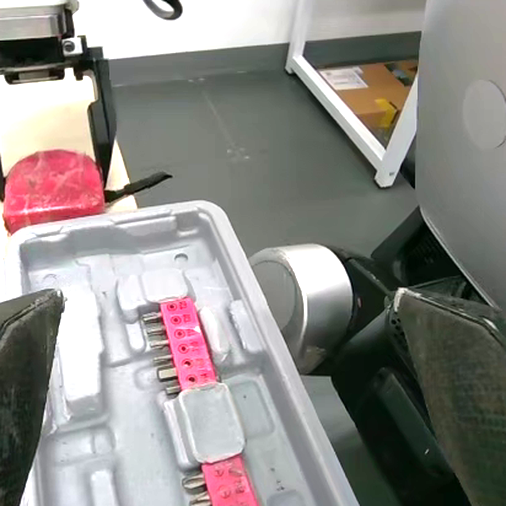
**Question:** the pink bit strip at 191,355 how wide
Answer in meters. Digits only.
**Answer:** 0.016

